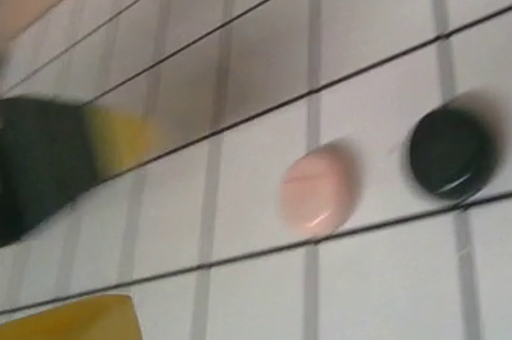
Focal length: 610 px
Input: I'm curious how wide the pink case is.
Output: Approx. 0.044 m.
